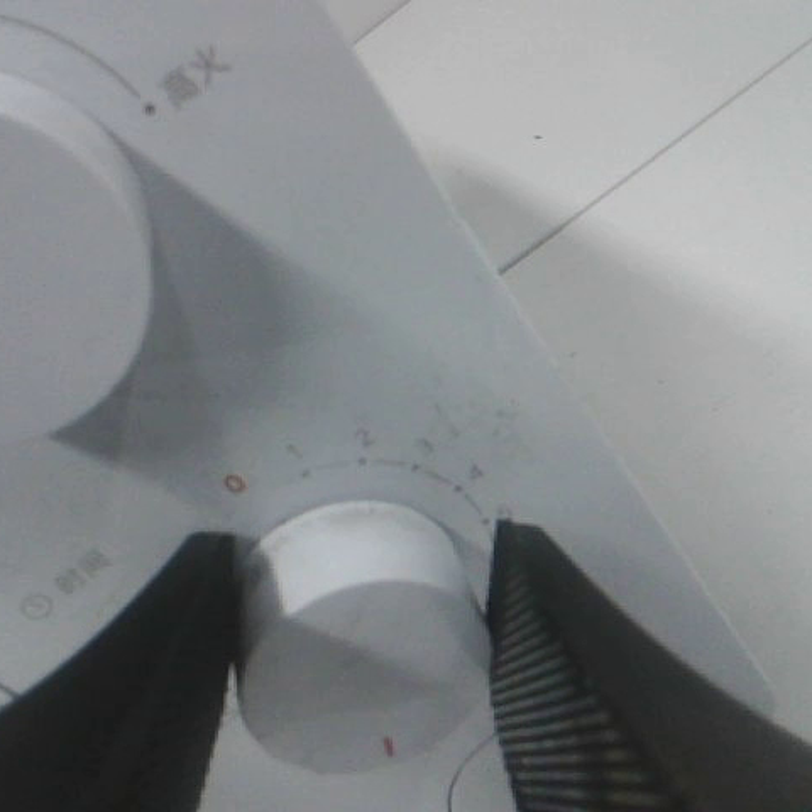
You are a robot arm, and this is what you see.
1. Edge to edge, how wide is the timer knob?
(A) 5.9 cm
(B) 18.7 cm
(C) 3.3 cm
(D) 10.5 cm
C
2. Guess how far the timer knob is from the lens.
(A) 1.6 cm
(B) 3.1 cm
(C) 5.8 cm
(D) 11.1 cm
D
